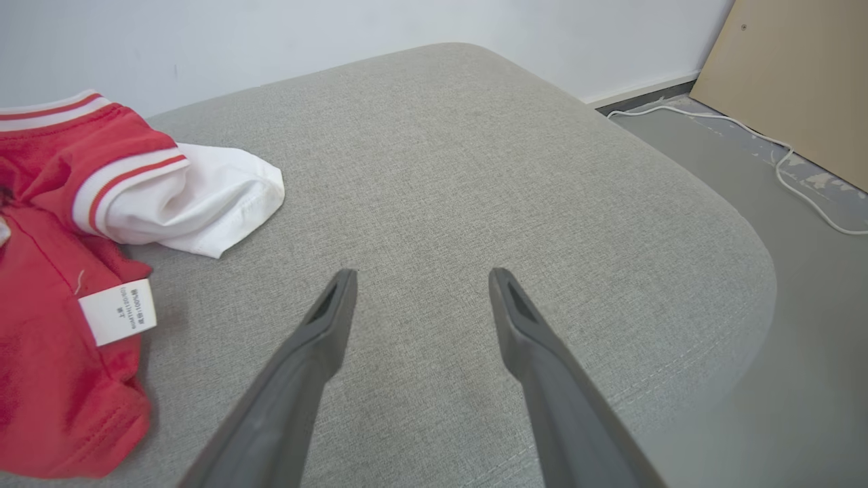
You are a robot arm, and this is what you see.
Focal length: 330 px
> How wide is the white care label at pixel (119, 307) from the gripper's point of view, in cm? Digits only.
3.0
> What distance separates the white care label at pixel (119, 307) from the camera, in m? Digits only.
0.154
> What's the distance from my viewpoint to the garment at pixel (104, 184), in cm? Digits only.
16.6
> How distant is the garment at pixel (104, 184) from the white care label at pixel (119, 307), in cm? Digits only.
6.6
